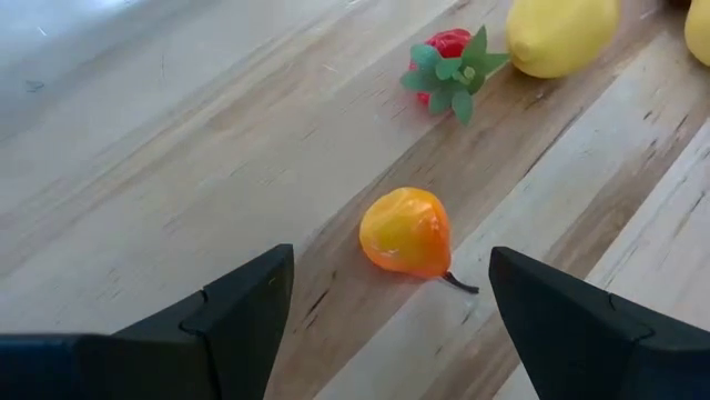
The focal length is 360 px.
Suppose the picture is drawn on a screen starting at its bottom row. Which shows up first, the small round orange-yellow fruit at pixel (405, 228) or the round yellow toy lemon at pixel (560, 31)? the small round orange-yellow fruit
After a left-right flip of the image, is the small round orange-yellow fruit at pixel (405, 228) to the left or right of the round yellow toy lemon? right
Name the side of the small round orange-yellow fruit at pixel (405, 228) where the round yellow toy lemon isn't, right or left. left
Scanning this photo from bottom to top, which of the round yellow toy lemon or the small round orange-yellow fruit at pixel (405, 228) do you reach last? the round yellow toy lemon
